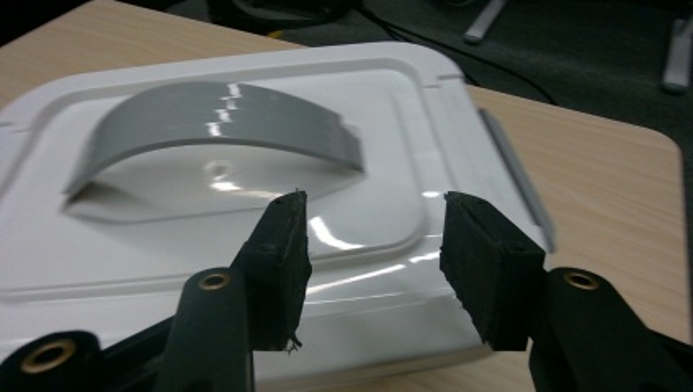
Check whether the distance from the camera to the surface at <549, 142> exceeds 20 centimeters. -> yes
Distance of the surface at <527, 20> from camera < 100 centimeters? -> no
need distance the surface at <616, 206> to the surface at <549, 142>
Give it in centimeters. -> Somewhere around 7.9 centimeters.
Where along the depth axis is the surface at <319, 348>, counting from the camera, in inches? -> The camera is 5.9 inches from the surface at <319, 348>.
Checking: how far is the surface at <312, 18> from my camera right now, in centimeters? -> 168.3 centimeters, roughly.
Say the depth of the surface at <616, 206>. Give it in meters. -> 0.285 meters from the camera.
